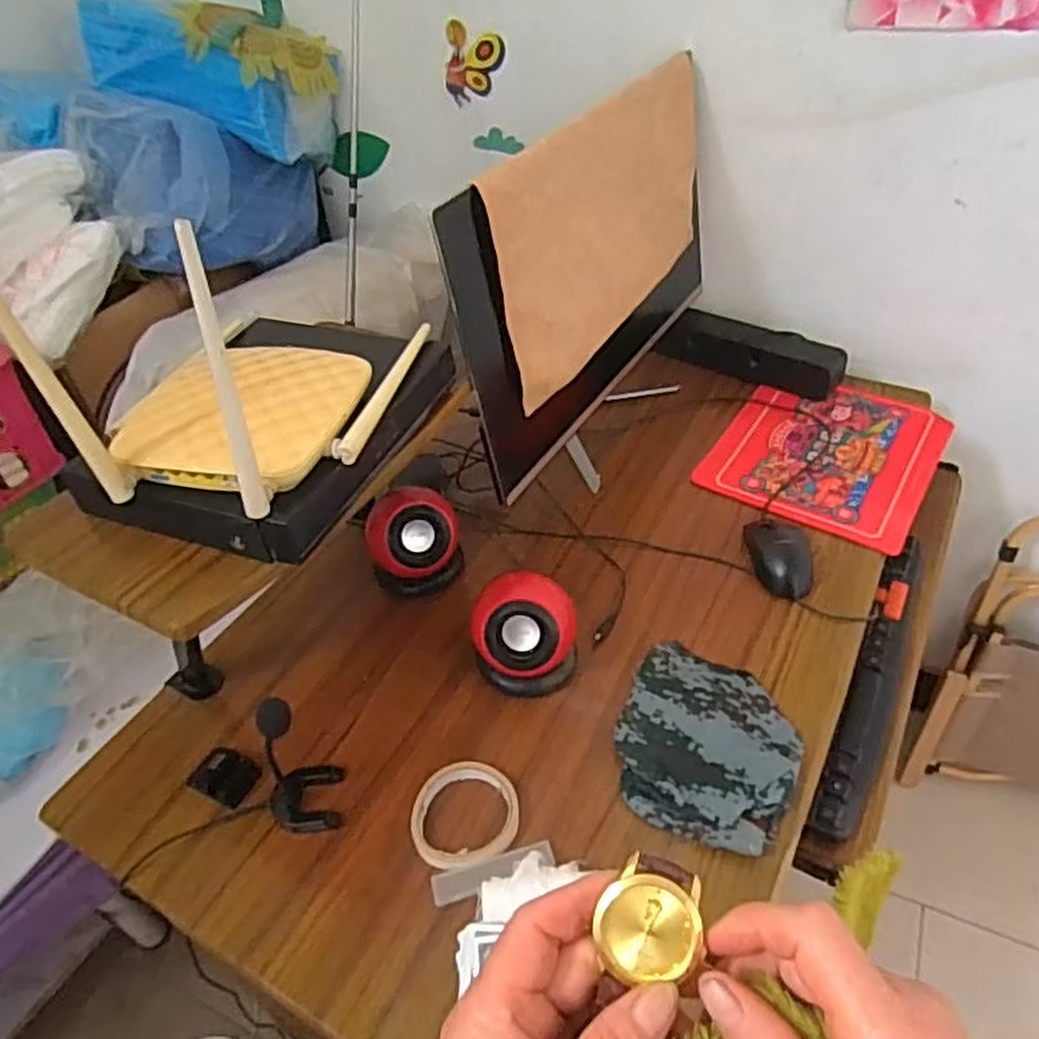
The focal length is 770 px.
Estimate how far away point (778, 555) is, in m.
0.843
